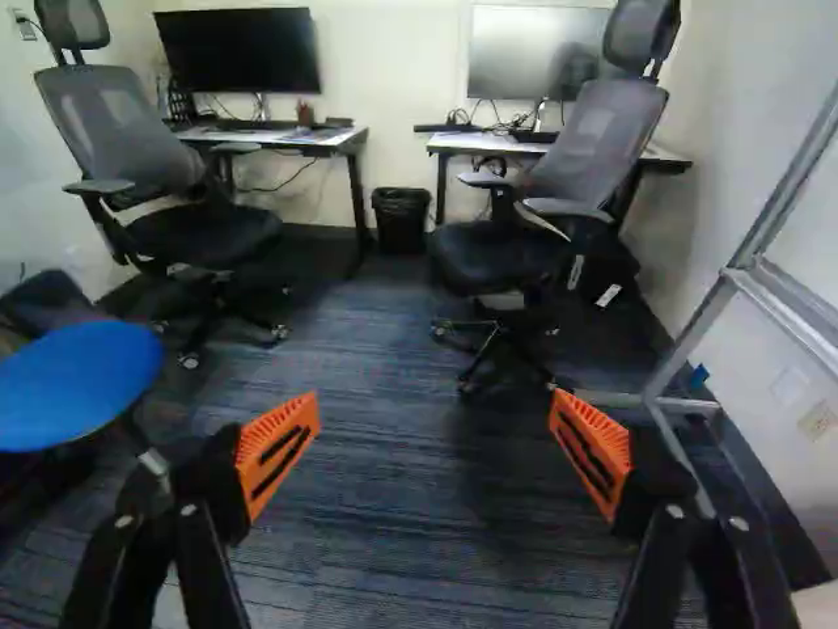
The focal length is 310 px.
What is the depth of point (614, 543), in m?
0.882
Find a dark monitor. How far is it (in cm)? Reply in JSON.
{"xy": [237, 55], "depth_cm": 159.8}
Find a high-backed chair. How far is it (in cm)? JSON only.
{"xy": [596, 146], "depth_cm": 93.6}
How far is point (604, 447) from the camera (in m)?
0.128
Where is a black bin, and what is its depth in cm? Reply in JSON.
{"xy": [400, 220], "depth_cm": 207.6}
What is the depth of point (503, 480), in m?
1.020
